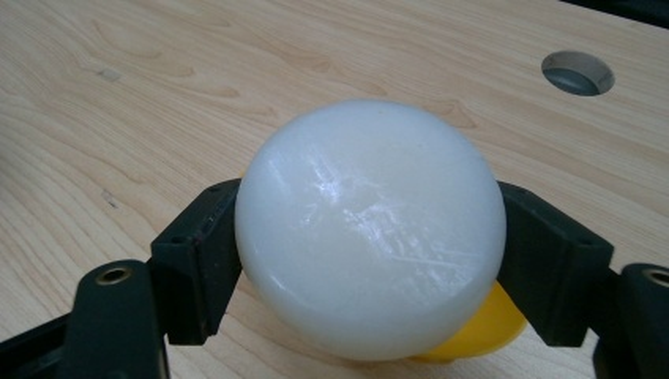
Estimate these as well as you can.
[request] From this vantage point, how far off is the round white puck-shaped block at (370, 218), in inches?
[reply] 2.8
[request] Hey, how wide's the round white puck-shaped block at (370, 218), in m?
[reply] 0.059
